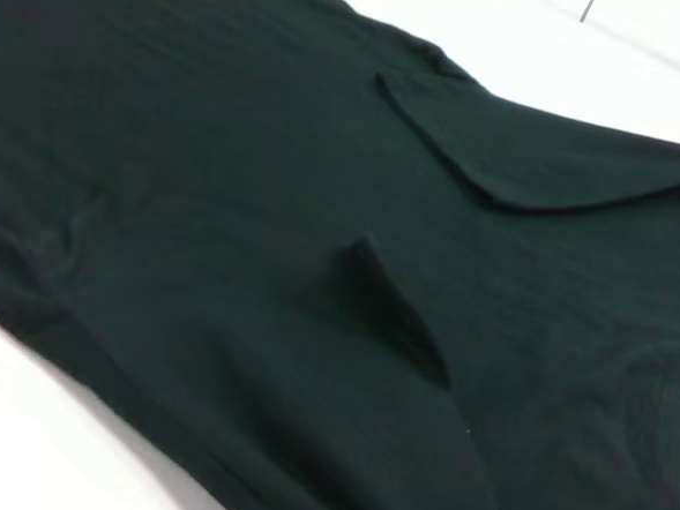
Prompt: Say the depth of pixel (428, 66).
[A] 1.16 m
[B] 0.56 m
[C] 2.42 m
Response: [B] 0.56 m

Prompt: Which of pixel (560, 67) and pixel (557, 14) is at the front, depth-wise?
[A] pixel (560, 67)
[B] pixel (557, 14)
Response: [A] pixel (560, 67)

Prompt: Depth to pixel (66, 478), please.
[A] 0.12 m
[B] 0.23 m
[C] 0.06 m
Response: [B] 0.23 m

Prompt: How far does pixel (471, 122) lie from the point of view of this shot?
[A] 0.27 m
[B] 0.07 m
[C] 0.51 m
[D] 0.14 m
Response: [C] 0.51 m

